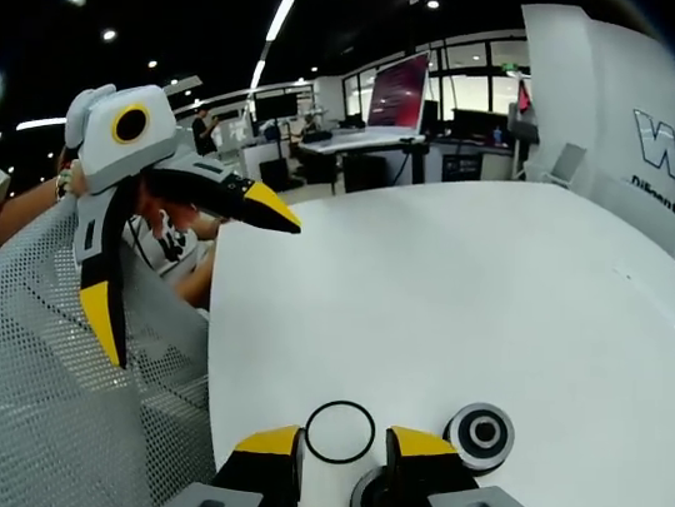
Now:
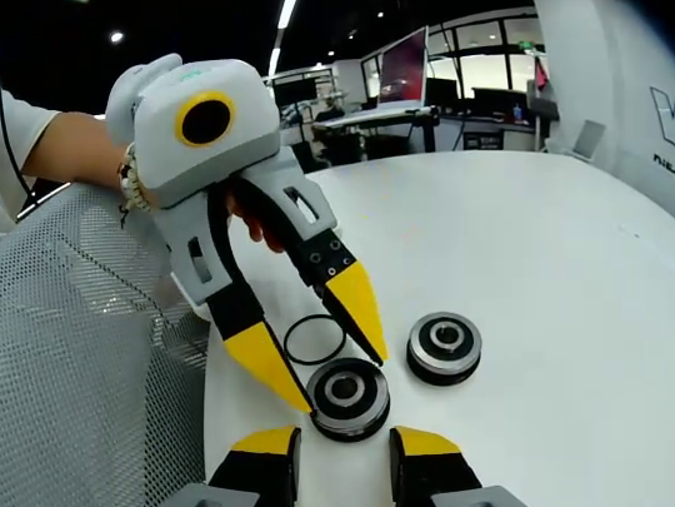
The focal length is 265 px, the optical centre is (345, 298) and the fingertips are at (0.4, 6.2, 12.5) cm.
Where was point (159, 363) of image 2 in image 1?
[154, 421]
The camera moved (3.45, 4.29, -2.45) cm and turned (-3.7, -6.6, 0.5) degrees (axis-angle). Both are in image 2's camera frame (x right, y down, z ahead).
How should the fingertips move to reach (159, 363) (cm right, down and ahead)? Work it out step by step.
In image 1: (154, 421)
Lens distortion: too large to triangulate
Depth ≈ 16.9 cm
Right of the camera ≈ -14.9 cm
Down from the camera ≈ 5.2 cm
Offset = (right, down, depth) - fingertips = (-14.9, 5.2, 16.9) - (0.4, 6.2, 12.5) = (-15.3, -1.0, 4.4) cm
Between the fingers? no
